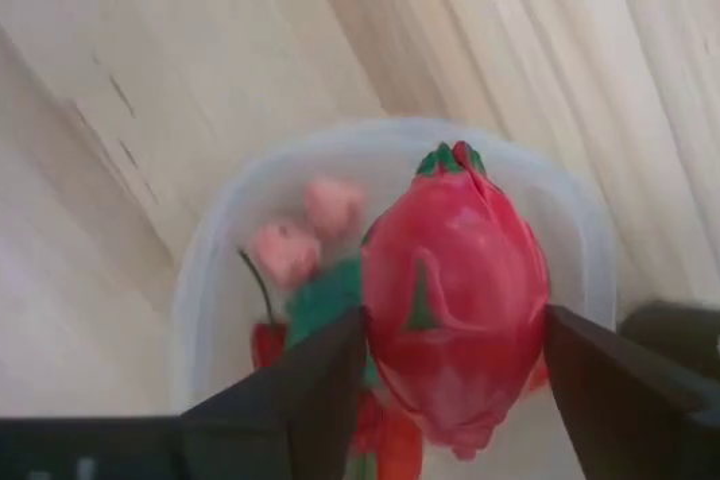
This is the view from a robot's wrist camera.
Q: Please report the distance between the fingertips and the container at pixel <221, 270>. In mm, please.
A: 123 mm
